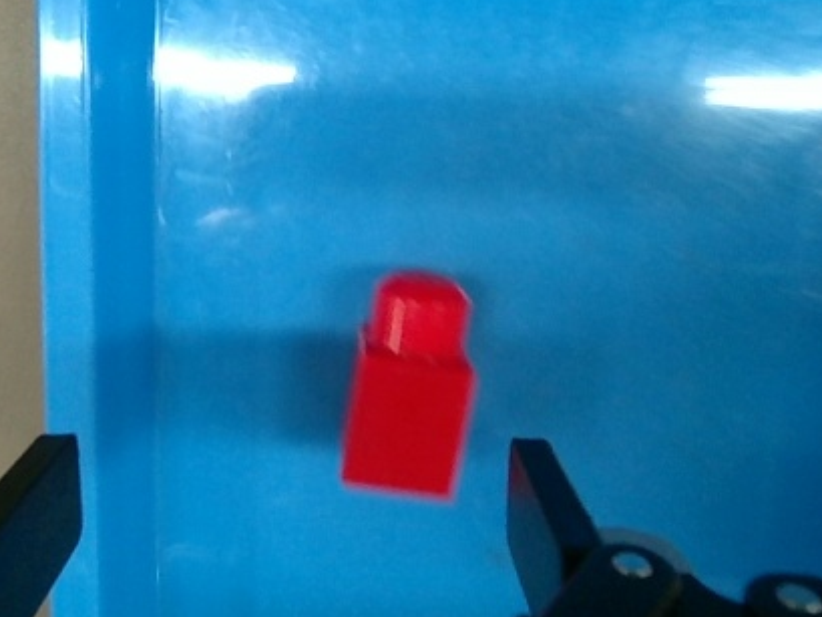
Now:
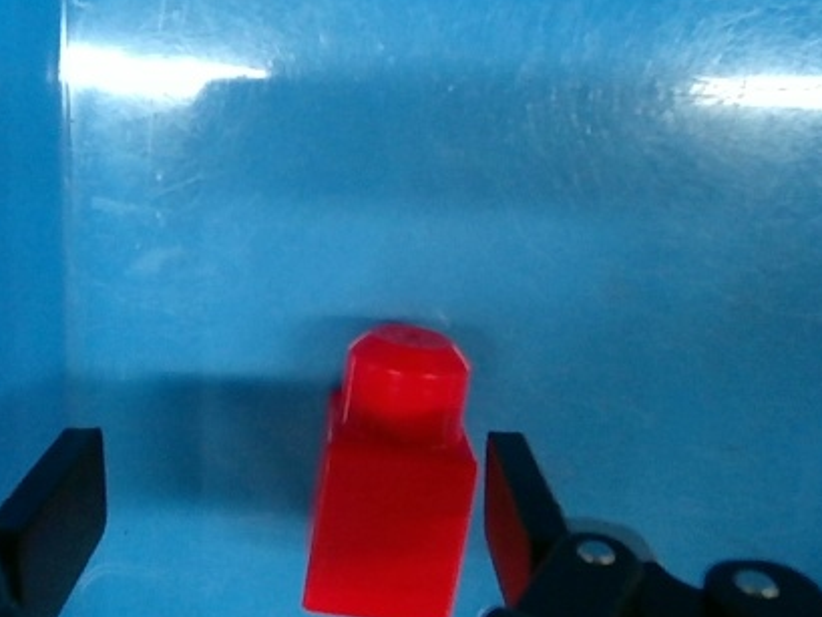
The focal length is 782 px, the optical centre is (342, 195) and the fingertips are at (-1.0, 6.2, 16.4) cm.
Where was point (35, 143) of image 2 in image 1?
[136, 128]
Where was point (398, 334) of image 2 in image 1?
[415, 276]
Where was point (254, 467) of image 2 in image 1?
[301, 384]
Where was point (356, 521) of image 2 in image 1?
[382, 415]
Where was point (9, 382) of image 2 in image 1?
[116, 314]
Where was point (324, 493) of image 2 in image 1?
[358, 394]
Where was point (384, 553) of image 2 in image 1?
[404, 439]
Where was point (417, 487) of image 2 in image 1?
[428, 390]
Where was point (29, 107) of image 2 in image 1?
[132, 100]
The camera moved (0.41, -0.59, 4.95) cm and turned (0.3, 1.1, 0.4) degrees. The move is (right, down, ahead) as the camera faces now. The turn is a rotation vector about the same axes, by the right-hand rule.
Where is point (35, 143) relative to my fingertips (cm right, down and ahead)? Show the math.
Same point in image 1: (136, 128)
Lens distortion: small
Without the rotation = (136, 128) rotated by (-0.3, -1.1, -0.4) degrees = (120, 133)
Shift in x = 120 - 35 = 85 px
Pixels from centre = 120 - 342 = -222 px
Depth = (focal length * move right - pixels from centre * move ahead) / shift = (782 * 0.41 - (-222) * 4.95) / 85 = (320.62 - (-1098.9)) / 85 = 1419.52 / 85 = 16.7 cm
Right of the camera = (x - centre x) * depth / focal length = (35 - 342) * 16.7 / 782 = -6.6 cm
Down from the camera = (y - centre y) * depth / focal length = (143 - 195) * 16.7 / 782 = -1.1 cm
From the fingertips = (right, down, depth) - fingertips = (-6.6, -1.1, 16.7) - (-1.0, 6.2, 16.4) = (-5.6, -7.3, 0.3) cm
Between the fingers? no
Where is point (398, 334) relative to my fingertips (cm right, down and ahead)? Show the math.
Same point in image 1: (415, 276)
Lens distortion: small
Without the rotation = (415, 276) rotated by (-0.3, -1.1, -0.4) degrees = (400, 280)
Shift in y = 280 - 334 = -54 px
Pixels from centre = 280 - 195 = 85 px
Depth = (focal length * move down - pixels from centre * move ahead) / shift = (782 * (-0.59) - 85 * 4.95) / (-54) = (-461.38 - 420.75) / (-54) = -882.13 / (-54) = 16.3 cm
Right of the camera = (x - centre x) * depth / focal length = (398 - 342) * 16.3 / 782 = 1.2 cm
Down from the camera = (y - centre y) * depth / focal length = (334 - 195) * 16.3 / 782 = 2.9 cm
From the fingertips = (right, down, depth) - fingertips = (1.2, 2.9, 16.3) - (-1.0, 6.2, 16.4) = (2.2, -3.3, -0.1) cm
Between the fingers? no
